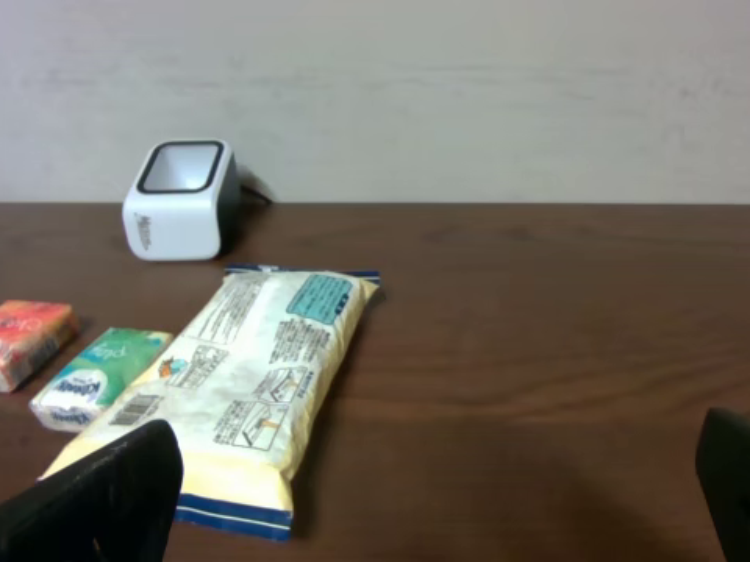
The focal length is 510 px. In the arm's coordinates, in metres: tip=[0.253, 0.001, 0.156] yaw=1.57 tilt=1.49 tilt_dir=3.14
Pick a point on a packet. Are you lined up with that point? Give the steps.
Packet: pixel (82, 391)
Spot straight below the gripper: below the image
Gap right in the image ≈ -0.210 m
Gap up in the image ≈ 0.161 m
Image right, in the arm's axes = (cos(yaw), sin(yaw)) = (cos(1.57), sin(1.57)) = (0.001, 1.000)
Image up, in the arm's axes = (-sin(yaw), cos(yaw)) = (-1.000, 0.001)
Move = gap right × image right + gap up × image up = -0.210 × (0.001, 1.000) + 0.161 × (-1.000, 0.001) = (-0.161, -0.210) m
Target = tip + move = (0.253, 0.001) + (-0.161, -0.210) = (0.092, -0.209) m
Length of the move = √((-0.161)² + (-0.210)²) = 0.265 m
Lined up (within 0.02 m)? 0.265 ≥ 0.02, so no
